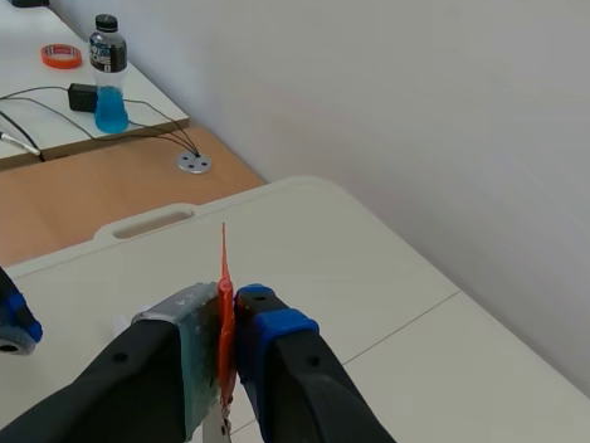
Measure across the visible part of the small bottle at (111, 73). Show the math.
Physical span ≈ 6.2 cm
Opposite edges: (95, 73), (125, 73)
Span in the image = 125 - 95 = 30 px
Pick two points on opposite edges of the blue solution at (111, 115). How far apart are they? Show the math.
Physical span ≈ 9.4 cm
Opposite edges: (111, 87), (111, 132)
Span in the image = 132 - 87 = 45 px
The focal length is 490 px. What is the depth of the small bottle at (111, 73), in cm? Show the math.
Distance from the camera = focal length · physical span / span in the image = 490 · 6.2 / 30 = 101.3 cm
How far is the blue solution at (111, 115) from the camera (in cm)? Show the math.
Distance from the camera = focal length · physical span / span in the image = 490 · 9.4 / 45 = 102.4 cm
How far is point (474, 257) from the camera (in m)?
0.741
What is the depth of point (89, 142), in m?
1.038
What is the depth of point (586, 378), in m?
0.674
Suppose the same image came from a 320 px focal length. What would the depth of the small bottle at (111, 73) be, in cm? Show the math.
Distance from the camera = focal length · physical span / span in the image = 320 · 6.2 / 30 = 66.1 cm
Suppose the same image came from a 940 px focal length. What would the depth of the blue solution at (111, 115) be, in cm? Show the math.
Distance from the camera = focal length · physical span / span in the image = 940 · 9.4 / 45 = 196.4 cm
